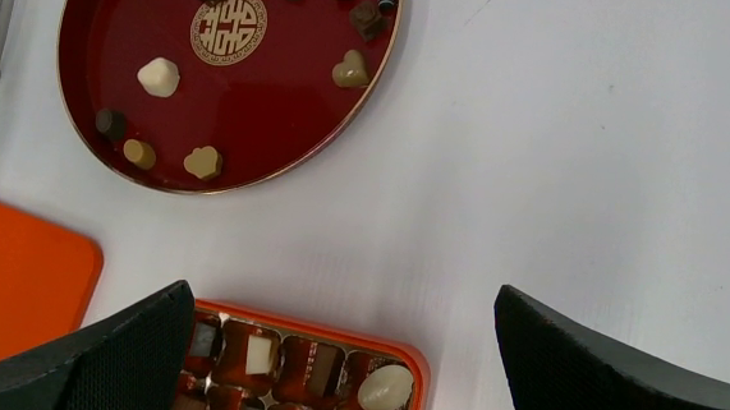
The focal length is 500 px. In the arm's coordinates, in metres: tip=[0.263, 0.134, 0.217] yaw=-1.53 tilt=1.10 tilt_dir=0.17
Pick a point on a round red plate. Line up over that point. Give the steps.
Round red plate: pixel (267, 109)
Where the gripper would land: (422, 319)
Offset right in the image ≈ -0.117 m
Offset up in the image ≈ 0.164 m
Image right, in the arm's axes = (cos(yaw), sin(yaw)) = (cos(-1.53), sin(-1.53)) = (0.041, -0.999)
Image up, in the arm's axes = (-sin(yaw), cos(yaw)) = (0.999, 0.041)
Move = offset right × image right + offset up × image up = -0.117 × (0.041, -0.999) + 0.164 × (0.999, 0.041) = (0.159, 0.124) m
New position = tip + move = (0.263, 0.134) + (0.159, 0.124) = (0.422, 0.258) m
Distance to move = √(0.159² + 0.124²) = 0.202 m
Lined up already (within 0.02 m)? 0.202 ≥ 0.02, so no
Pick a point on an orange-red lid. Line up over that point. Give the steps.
Orange-red lid: pixel (18, 272)
Where the gripper would land: (422, 319)
Offset right in the image ≈ -0.347 m
Offset up in the image ≈ 0.040 m
Image right, in the arm's axes = (cos(yaw), sin(yaw)) = (cos(-1.53), sin(-1.53)) = (0.041, -0.999)
Image up, in the arm's axes = (-sin(yaw), cos(yaw)) = (0.999, 0.041)
Move = offset right × image right + offset up × image up = -0.347 × (0.041, -0.999) + 0.040 × (0.999, 0.041) = (0.026, 0.348) m
New position = tip + move = (0.263, 0.134) + (0.026, 0.348) = (0.289, 0.482) m
Distance to move = √(0.026² + 0.348²) = 0.349 m
Lined up already (within 0.02 m)? 0.349 ≥ 0.02, so no
